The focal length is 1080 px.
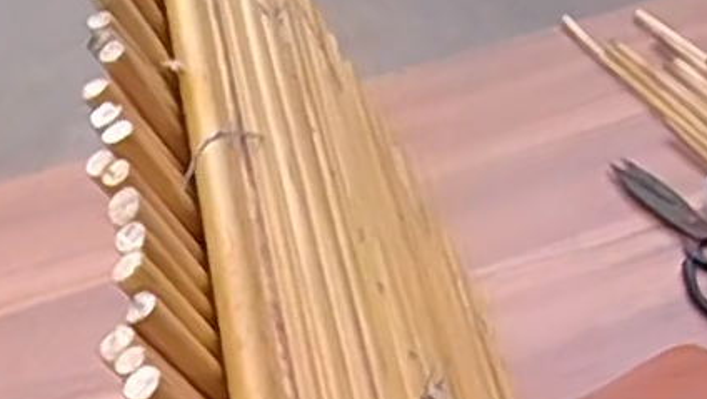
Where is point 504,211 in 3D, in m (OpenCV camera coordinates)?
(0.116, 0.010, 0.849)

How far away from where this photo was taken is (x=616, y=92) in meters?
0.923

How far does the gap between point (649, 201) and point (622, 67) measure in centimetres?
16.3

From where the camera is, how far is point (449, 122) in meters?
0.888

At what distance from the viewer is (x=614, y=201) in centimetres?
83.4

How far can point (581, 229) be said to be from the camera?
822 mm

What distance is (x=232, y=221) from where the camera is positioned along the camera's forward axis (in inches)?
10.16

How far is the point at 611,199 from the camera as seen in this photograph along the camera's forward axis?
2.744 ft

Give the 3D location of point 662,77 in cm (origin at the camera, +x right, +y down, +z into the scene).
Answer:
(25.6, -10.0, 92.4)

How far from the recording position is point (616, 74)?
93.9cm

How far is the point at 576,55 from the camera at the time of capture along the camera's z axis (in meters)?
0.956

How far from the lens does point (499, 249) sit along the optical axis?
81.5 cm

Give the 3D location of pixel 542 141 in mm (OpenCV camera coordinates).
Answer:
(153, -47, 894)
